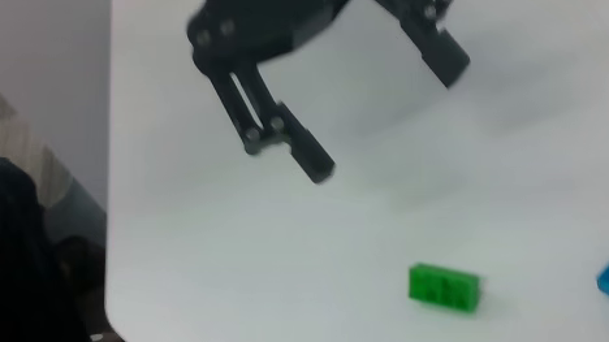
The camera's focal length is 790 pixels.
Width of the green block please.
0.6 inches
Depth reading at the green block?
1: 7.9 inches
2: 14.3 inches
2
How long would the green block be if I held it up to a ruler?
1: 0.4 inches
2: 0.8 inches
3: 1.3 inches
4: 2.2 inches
3
